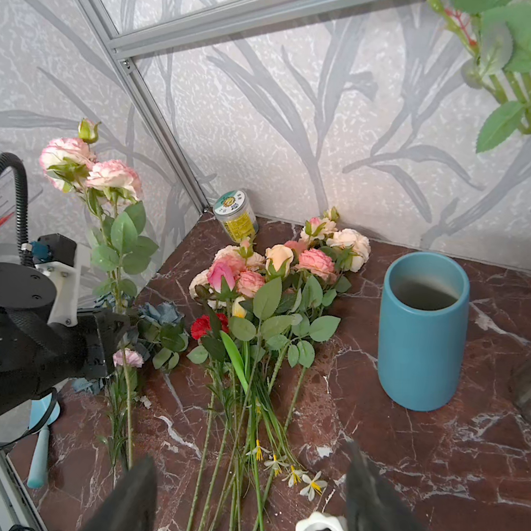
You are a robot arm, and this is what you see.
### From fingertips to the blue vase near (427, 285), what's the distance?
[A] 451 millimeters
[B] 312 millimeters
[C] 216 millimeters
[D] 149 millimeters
[B] 312 millimeters

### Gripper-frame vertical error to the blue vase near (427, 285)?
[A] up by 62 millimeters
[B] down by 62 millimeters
[B] down by 62 millimeters

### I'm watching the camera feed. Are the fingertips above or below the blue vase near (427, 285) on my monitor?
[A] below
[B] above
[A] below

